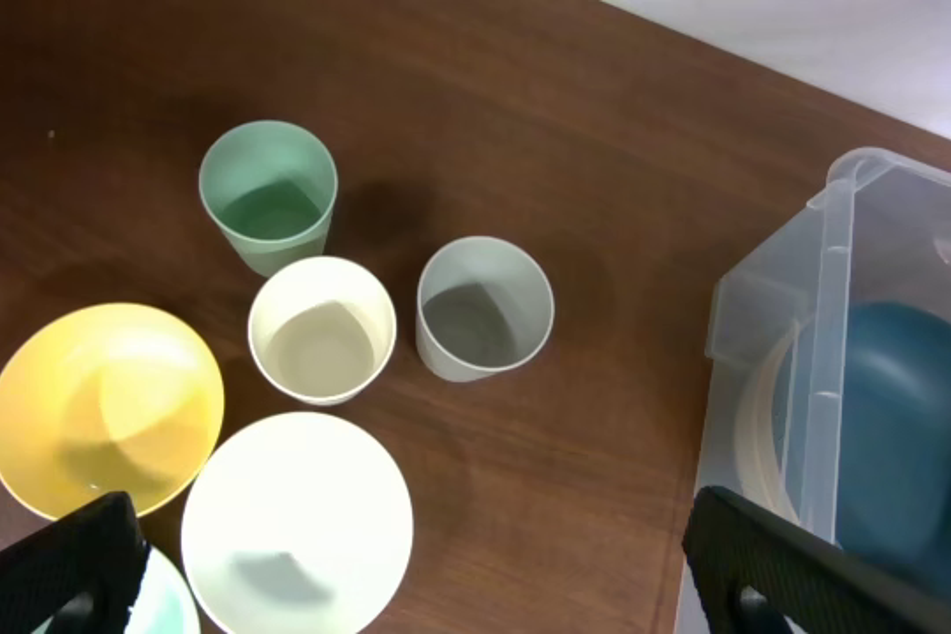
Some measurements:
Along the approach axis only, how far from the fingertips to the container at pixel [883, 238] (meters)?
0.269m.
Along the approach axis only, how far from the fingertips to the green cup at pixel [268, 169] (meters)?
0.298m.
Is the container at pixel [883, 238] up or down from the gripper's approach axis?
Down.
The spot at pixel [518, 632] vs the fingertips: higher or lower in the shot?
Lower.
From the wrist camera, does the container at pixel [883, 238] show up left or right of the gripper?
Right.
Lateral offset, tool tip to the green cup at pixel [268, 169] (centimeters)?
Left 9.7cm.
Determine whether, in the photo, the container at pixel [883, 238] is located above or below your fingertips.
Above.
